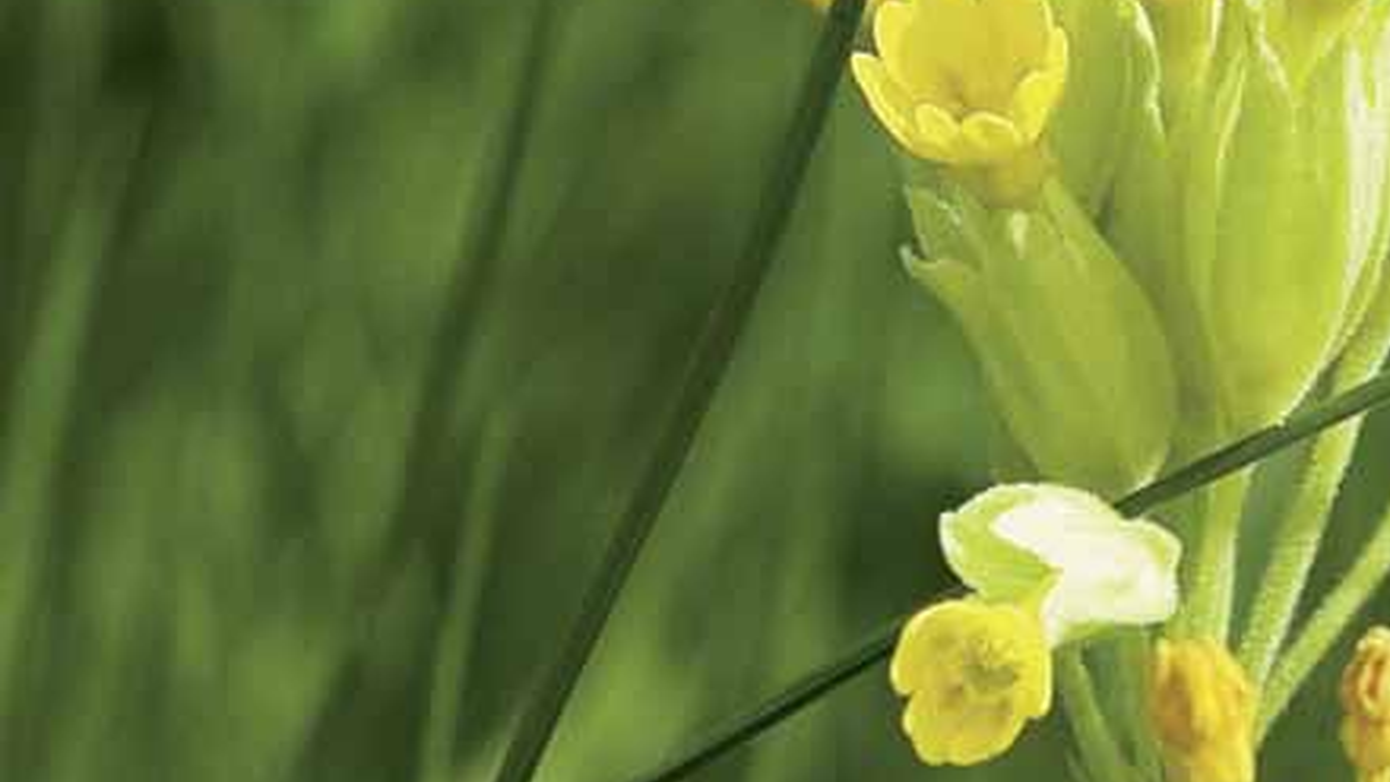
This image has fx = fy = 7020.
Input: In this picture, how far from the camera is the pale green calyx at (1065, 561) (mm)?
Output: Roughly 320 mm.
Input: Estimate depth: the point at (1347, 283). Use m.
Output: Roughly 0.337 m.
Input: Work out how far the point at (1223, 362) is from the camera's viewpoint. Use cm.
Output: Roughly 33.9 cm.
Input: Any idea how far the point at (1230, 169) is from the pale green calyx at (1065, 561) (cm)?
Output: Roughly 2.6 cm.
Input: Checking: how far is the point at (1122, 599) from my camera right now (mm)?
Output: Roughly 321 mm.
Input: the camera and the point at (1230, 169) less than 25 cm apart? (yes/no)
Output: No.
